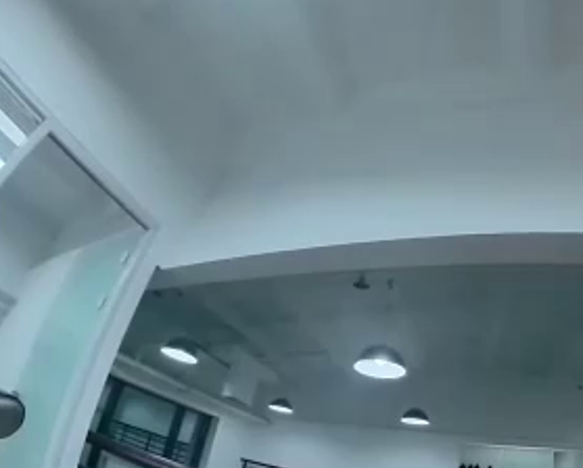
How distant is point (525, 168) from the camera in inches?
59.38

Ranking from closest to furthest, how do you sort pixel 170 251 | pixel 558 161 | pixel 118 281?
pixel 558 161 → pixel 118 281 → pixel 170 251

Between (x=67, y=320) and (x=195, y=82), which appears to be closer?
(x=67, y=320)

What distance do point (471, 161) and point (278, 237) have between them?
3.937ft

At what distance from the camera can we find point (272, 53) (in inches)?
101.53

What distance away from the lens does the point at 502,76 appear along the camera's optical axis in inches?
86.52

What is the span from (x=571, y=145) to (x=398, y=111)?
47.89 inches

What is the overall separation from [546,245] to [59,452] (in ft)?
9.153

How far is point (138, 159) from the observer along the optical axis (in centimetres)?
234.3

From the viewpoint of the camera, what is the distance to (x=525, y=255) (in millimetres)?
1292

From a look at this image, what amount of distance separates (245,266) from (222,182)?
3.472 ft

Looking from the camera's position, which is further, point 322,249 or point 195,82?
point 195,82

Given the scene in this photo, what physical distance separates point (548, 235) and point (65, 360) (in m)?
2.800

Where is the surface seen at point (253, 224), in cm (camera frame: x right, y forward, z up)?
(-24.7, 214.6, 6.5)

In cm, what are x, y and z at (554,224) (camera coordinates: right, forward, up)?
(117.6, 119.4, 12.2)

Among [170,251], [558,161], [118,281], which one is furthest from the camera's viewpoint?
[170,251]

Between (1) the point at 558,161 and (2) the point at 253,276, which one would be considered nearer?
(1) the point at 558,161

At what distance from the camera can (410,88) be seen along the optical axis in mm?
2499

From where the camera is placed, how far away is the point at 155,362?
503.5cm

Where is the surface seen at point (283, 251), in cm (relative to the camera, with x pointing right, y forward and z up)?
(-4.8, 181.7, -9.8)

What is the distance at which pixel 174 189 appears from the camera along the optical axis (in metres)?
2.568

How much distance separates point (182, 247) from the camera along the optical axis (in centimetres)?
236.6

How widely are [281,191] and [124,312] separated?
132.9 cm
